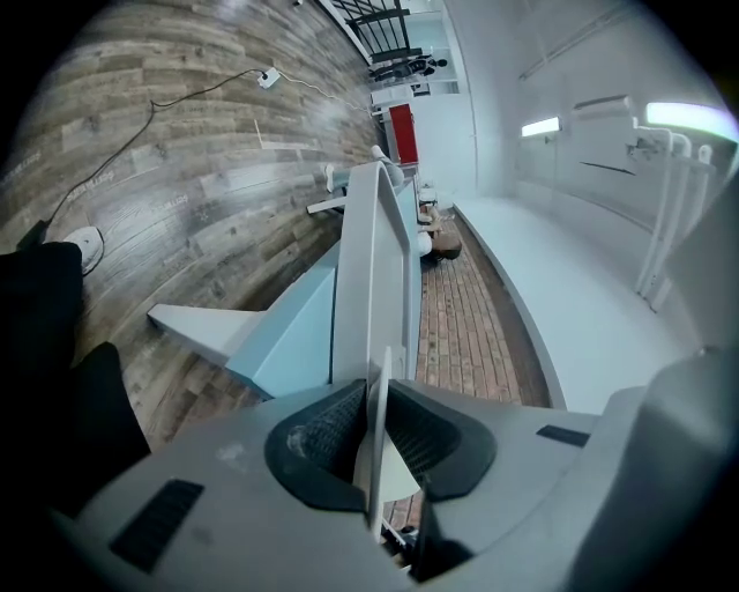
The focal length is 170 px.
between the tray at 372,266 and the surface at 492,362 which is further from camera
the surface at 492,362
between the surface at 524,227 and the surface at 299,200 which is further from camera
the surface at 524,227
between the surface at 532,343 and the surface at 233,179 which is further from camera
the surface at 532,343
between the surface at 478,385 and the surface at 315,227 which is further from camera
the surface at 315,227
